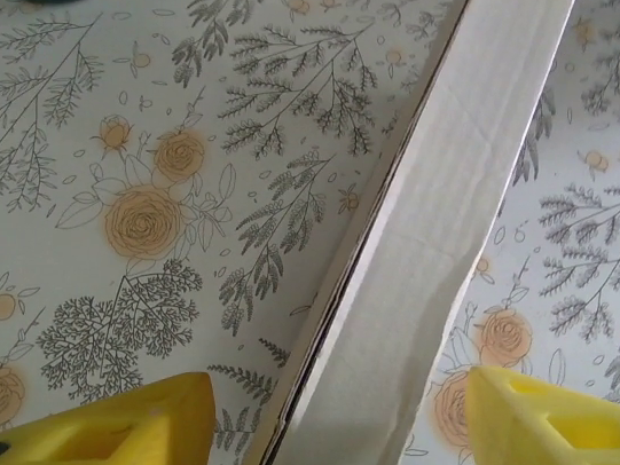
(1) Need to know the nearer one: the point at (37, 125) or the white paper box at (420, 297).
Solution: white paper box at (420, 297)
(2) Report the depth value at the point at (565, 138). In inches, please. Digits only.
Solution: 10.1
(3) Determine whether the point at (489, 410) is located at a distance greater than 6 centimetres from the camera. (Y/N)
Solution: Y
